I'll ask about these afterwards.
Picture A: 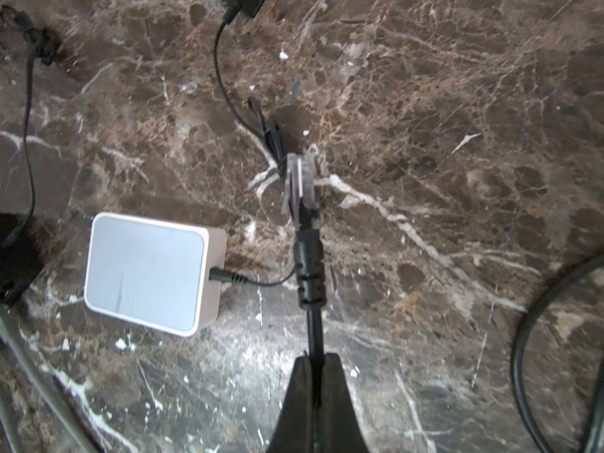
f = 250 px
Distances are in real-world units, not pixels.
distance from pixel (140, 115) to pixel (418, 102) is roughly 22.0 centimeters
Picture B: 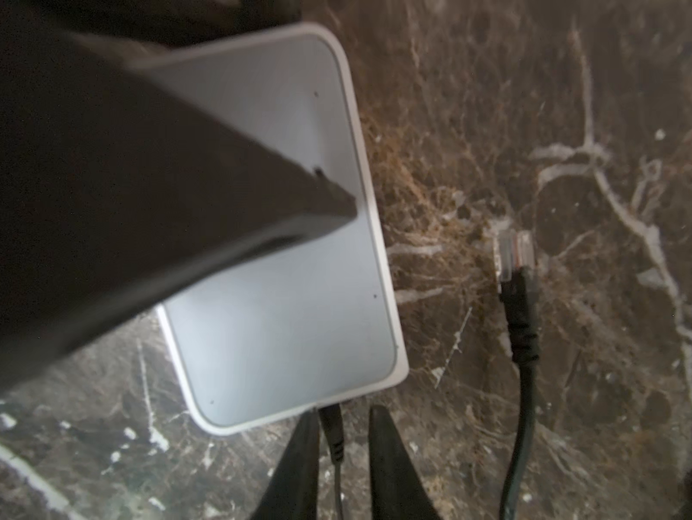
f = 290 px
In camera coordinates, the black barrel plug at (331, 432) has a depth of 11.1 centimeters.
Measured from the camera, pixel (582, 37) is 10.9 centimeters away.
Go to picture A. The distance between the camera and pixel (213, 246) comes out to 18.0 centimeters.
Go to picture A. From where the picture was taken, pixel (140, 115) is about 22.3 centimeters away.
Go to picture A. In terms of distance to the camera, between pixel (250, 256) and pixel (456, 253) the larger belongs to pixel (250, 256).
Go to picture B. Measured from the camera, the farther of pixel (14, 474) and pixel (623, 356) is pixel (623, 356).
